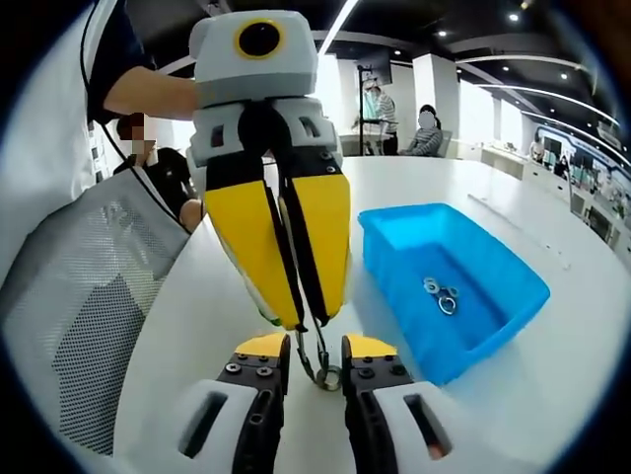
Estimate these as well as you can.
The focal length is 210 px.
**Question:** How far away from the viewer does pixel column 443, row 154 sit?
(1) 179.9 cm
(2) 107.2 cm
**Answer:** 1

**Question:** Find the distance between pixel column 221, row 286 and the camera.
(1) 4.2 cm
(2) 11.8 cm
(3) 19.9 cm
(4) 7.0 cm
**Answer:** 3

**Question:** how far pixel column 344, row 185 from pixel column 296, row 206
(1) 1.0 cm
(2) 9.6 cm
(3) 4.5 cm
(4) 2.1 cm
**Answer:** 4

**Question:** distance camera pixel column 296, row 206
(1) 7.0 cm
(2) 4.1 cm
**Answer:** 1

